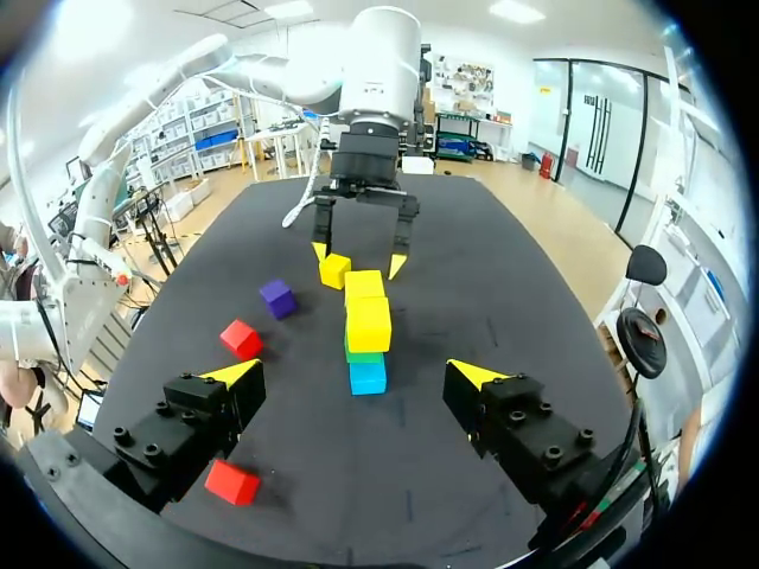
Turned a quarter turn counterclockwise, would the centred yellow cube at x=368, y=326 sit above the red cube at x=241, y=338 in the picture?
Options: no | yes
yes
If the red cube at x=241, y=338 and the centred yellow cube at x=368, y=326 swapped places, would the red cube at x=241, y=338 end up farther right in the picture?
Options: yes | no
yes
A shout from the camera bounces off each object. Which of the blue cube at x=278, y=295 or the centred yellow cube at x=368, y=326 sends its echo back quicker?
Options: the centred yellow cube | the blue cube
the centred yellow cube
